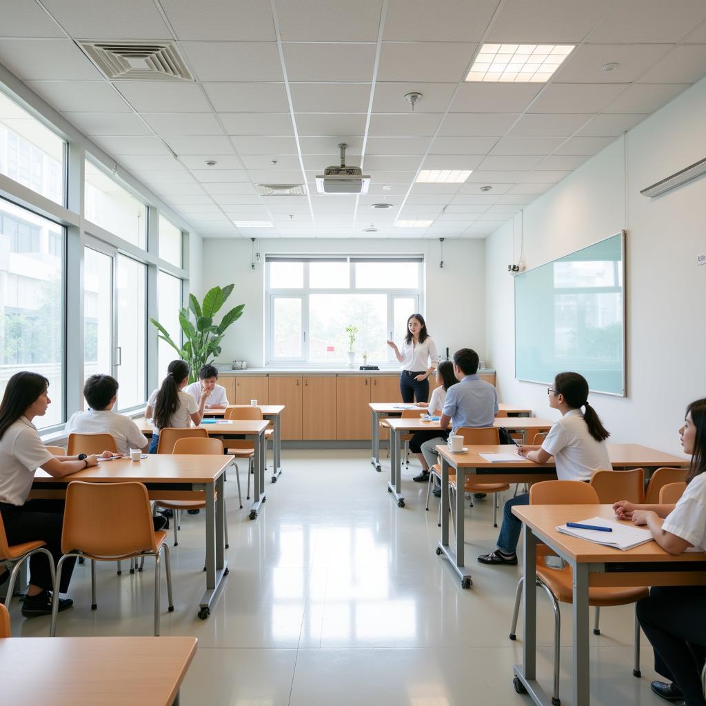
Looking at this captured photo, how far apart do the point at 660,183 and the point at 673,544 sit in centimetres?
322

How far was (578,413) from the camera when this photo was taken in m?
3.26

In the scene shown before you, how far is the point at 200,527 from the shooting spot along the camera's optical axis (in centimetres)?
473

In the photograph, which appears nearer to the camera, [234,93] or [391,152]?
[234,93]

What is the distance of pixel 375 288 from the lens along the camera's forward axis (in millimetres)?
9414

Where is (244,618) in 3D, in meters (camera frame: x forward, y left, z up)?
(2.98, 0.59, -1.44)

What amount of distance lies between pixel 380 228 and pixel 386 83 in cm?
460

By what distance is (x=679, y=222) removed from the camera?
4035 millimetres

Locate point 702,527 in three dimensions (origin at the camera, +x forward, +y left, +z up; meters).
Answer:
(1.83, -1.16, -0.58)

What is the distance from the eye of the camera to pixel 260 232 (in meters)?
8.71

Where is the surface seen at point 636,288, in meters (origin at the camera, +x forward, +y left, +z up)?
(4.62, -2.39, 0.54)

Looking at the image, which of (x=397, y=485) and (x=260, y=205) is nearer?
(x=397, y=485)

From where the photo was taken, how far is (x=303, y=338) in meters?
9.39

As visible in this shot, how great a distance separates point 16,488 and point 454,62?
3629 millimetres

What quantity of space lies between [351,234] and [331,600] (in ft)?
21.8

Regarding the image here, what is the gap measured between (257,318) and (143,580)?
235 inches

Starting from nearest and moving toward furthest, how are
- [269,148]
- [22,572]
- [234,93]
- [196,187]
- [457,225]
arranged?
1. [22,572]
2. [234,93]
3. [269,148]
4. [196,187]
5. [457,225]

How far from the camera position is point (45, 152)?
4500mm

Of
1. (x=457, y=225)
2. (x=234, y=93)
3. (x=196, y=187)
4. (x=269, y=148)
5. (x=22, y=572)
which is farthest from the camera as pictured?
(x=457, y=225)

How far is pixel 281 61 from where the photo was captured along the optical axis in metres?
3.59

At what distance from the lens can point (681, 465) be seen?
3783 mm

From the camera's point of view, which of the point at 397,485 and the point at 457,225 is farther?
the point at 457,225

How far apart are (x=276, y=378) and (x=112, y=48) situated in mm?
5546
